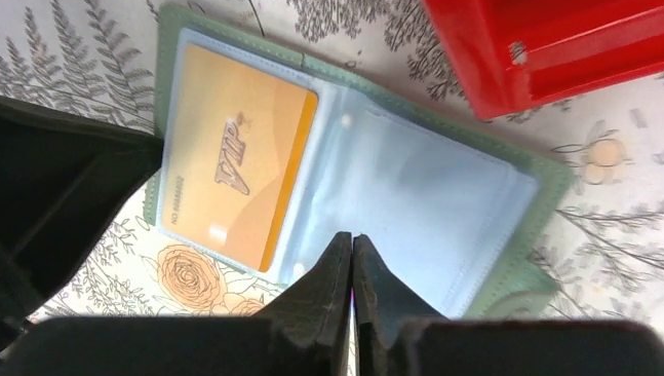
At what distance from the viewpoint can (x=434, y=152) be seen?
6.07 inches

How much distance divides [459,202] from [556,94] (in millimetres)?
58

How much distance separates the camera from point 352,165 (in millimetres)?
168

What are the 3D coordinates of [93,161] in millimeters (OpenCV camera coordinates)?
(-84, -9, 161)

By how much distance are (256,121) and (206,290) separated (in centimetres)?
10.2

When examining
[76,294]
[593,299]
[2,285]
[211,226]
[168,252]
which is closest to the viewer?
[2,285]

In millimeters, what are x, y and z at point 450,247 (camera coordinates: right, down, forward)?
(44, 22, 165)

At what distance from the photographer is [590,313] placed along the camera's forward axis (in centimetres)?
16.4

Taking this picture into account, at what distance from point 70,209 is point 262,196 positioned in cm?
6.7

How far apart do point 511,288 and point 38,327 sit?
6.38 inches

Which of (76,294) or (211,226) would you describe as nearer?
(211,226)

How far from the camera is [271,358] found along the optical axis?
0.110ft

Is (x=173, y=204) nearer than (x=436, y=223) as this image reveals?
No

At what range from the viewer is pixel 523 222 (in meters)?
0.155

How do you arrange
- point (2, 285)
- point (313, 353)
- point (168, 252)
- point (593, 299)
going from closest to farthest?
point (313, 353), point (2, 285), point (593, 299), point (168, 252)

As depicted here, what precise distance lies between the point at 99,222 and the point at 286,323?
0.120m

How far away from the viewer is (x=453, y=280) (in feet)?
0.553

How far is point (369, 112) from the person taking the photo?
0.159 metres

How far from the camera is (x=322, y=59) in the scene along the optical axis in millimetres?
162

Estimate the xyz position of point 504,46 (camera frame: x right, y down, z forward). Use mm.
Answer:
(38, -31, 97)

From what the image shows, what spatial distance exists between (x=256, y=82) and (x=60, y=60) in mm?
102

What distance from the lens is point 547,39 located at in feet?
0.320

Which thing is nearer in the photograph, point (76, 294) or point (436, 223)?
point (436, 223)
